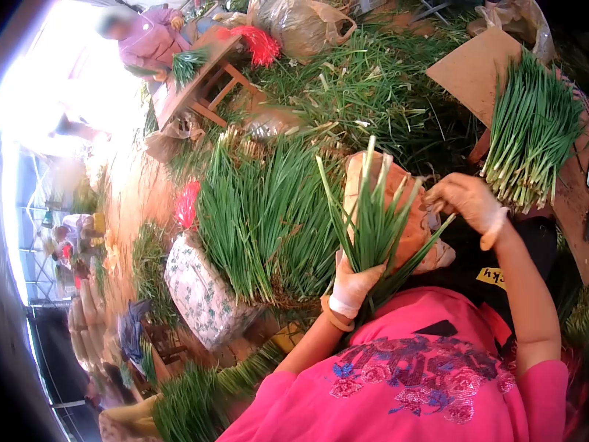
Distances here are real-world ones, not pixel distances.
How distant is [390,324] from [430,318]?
0.062m

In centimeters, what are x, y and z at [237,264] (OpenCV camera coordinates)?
(-20.9, 15.7, 80.0)

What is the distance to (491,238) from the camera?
20.3 cm

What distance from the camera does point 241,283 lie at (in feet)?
2.645

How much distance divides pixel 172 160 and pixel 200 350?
1.333 m

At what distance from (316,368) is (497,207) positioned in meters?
0.308

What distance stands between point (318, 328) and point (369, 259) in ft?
0.470

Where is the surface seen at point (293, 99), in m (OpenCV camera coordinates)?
(-0.016, -0.516, 0.869)

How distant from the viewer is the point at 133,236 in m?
1.716

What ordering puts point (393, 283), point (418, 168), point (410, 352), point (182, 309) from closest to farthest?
point (410, 352), point (393, 283), point (418, 168), point (182, 309)

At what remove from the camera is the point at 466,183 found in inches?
9.28

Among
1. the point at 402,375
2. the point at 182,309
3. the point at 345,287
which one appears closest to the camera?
the point at 402,375

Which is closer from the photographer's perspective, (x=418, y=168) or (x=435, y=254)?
(x=435, y=254)

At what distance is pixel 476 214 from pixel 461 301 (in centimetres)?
17.8

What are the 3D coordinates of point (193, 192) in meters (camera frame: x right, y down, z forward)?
(-0.598, -0.164, 1.226)

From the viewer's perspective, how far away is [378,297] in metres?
0.365

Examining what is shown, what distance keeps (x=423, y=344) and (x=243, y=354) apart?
3.629 feet

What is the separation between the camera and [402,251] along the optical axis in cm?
39.0

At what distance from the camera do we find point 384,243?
1.095 ft

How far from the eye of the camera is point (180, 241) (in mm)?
947

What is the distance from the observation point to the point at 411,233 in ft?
1.325
